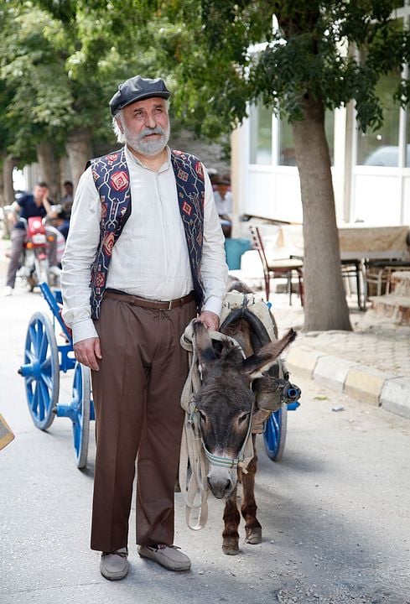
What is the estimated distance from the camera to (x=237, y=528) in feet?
15.4

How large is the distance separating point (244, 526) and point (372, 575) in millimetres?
847

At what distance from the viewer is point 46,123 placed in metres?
23.2

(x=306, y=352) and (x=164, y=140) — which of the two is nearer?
(x=164, y=140)

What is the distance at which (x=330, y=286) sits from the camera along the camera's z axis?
9953 mm

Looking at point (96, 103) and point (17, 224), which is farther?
point (96, 103)

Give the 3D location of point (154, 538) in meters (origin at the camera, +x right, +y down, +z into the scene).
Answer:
(-0.25, 1.17, 4.46)

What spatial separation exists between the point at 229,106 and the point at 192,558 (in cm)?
597

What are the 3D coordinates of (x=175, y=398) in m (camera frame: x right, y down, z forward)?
(-0.14, 0.47, 4.44)

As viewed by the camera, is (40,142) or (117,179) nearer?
(117,179)

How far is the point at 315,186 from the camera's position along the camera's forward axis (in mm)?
9852

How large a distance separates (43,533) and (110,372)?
3.97 ft

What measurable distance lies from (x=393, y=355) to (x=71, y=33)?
7646 mm

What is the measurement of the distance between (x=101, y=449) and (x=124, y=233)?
1041mm

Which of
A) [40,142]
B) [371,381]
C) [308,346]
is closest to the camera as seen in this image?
[371,381]

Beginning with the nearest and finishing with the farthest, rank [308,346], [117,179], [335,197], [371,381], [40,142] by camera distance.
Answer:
1. [117,179]
2. [371,381]
3. [308,346]
4. [335,197]
5. [40,142]

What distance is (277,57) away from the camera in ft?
28.2

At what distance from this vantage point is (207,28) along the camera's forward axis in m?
9.16

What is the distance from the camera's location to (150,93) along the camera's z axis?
163 inches

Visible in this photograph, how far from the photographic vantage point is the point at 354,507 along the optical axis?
208 inches

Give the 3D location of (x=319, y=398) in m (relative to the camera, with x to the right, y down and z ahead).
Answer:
(1.01, 0.85, 7.95)

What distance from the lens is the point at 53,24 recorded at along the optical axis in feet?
57.5

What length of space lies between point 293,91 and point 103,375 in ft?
16.3
